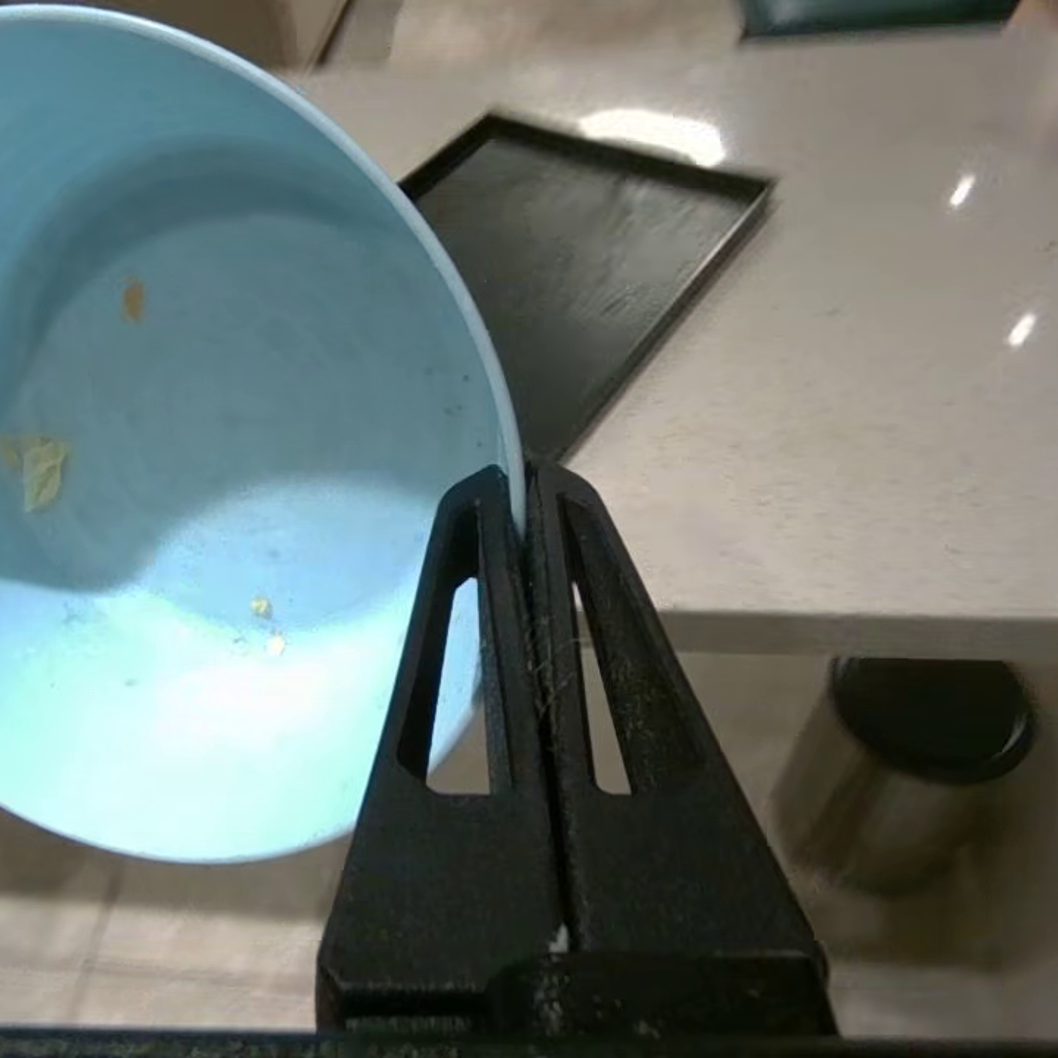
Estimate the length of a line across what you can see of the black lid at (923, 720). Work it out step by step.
Actual size ≈ 19.2 cm
Edge pixels: (841, 718), (1035, 725)
Size in pixels = √((1035 - 841)² + (725 - 718)²) = 194 px
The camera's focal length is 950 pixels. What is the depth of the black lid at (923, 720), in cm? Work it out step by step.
Depth = focal length × actual size / size in pixels = 950 × 19.2 / 194 = 94.0 cm
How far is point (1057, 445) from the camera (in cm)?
50.6
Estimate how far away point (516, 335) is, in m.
0.601
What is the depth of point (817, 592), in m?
0.464
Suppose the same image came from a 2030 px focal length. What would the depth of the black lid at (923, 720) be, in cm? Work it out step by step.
Depth = focal length × actual size / size in pixels = 2030 × 19.2 / 194 = 200.9 cm
